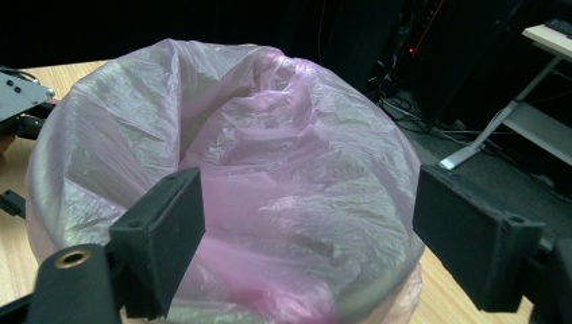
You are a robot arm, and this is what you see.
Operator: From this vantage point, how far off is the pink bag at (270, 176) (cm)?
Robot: 20 cm.
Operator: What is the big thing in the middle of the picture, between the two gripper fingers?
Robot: It is a round bin lined with a thin plastic bag.
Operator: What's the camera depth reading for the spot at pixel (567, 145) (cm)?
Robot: 146 cm.
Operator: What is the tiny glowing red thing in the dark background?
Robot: A small red light
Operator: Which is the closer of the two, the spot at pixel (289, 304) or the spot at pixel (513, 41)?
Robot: The spot at pixel (289, 304).
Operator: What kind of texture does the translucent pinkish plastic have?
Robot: Crinkled and wrinkly
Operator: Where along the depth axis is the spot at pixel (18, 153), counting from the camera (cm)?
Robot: 35 cm.
